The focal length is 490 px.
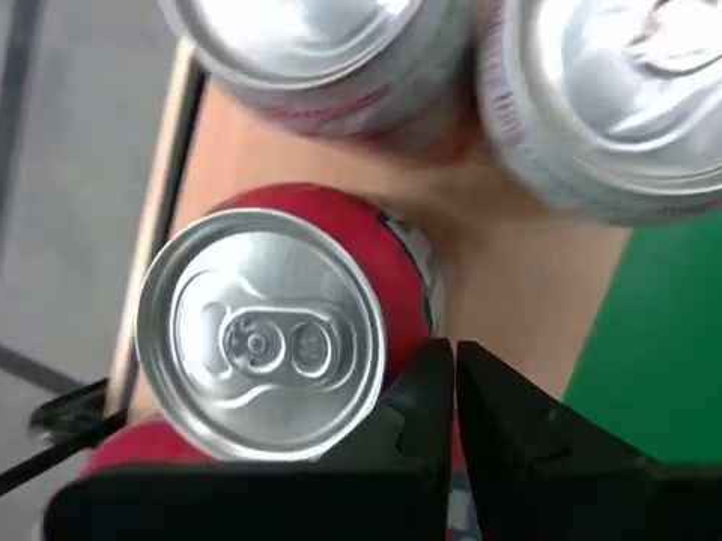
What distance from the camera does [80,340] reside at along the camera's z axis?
140.4 cm

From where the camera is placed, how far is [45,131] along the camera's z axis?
4.406 feet

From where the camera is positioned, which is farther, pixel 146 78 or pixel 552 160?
pixel 146 78

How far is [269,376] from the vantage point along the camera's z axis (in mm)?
115

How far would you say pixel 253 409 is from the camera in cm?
11.7

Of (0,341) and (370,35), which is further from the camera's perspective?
(0,341)

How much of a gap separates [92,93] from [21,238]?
44.9 centimetres

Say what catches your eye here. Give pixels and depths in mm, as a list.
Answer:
- red can [262, 334]: 114 mm

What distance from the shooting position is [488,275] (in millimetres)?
201

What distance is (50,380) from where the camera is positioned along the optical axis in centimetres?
145.3

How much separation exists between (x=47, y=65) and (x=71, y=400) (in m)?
1.318

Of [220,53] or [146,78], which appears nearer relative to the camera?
[220,53]

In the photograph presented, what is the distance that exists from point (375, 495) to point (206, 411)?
0.314 feet

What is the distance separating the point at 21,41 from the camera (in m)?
1.324

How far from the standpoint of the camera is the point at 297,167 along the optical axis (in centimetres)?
21.8

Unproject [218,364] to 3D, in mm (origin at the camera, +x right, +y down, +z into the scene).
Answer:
(-33, 22, 118)

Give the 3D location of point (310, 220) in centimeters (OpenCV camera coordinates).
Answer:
(-1.1, -1.1, 11.2)

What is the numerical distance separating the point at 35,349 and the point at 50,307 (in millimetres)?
140
